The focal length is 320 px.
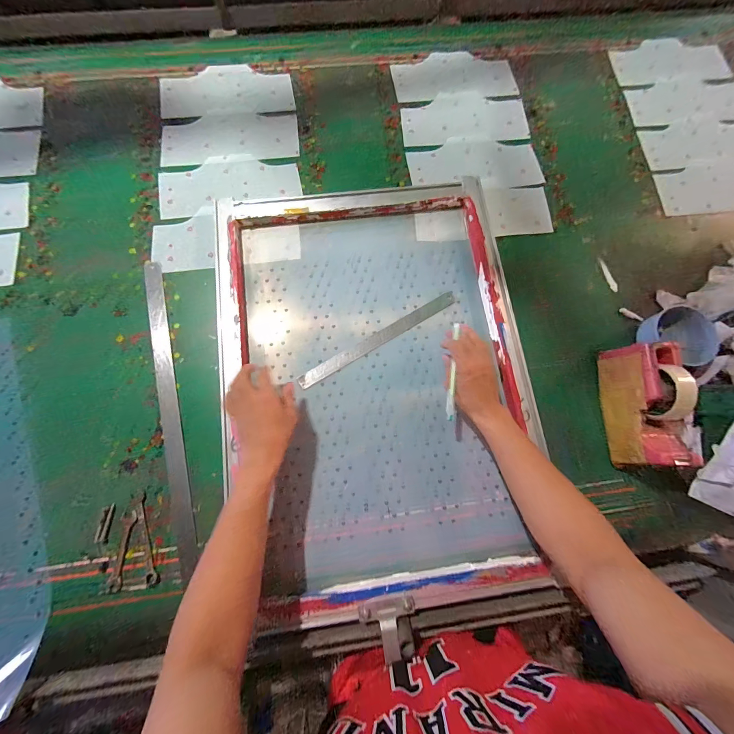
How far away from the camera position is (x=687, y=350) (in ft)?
1.885

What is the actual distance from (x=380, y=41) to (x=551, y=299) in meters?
0.728

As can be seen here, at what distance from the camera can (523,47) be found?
0.747 metres

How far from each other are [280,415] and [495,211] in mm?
592

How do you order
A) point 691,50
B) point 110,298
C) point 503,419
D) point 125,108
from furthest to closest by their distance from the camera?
1. point 691,50
2. point 125,108
3. point 110,298
4. point 503,419

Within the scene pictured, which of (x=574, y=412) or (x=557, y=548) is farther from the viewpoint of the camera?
(x=574, y=412)

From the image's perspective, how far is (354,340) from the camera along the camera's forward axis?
0.590 meters

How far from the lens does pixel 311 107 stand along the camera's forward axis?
69.0 cm

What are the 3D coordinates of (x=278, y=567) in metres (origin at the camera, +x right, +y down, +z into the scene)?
(-0.139, 0.315, 0.494)

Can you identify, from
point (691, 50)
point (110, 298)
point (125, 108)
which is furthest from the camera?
point (691, 50)

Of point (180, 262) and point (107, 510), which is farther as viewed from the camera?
point (180, 262)

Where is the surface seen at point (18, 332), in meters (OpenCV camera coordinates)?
(-0.627, -0.062, 0.568)

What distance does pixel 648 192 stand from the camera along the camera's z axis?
0.666 m

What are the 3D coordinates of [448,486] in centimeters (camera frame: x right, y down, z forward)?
(13.9, 20.4, 53.8)

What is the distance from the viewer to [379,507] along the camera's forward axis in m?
0.529

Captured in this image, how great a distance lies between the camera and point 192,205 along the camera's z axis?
2.081 ft

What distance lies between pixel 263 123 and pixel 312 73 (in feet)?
0.587

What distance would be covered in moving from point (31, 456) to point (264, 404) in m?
0.434

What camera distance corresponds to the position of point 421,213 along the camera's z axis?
647mm

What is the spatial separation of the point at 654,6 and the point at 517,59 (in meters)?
0.425

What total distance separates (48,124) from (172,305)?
507 millimetres

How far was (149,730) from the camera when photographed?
0.870 ft

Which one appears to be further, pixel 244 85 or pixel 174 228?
pixel 244 85
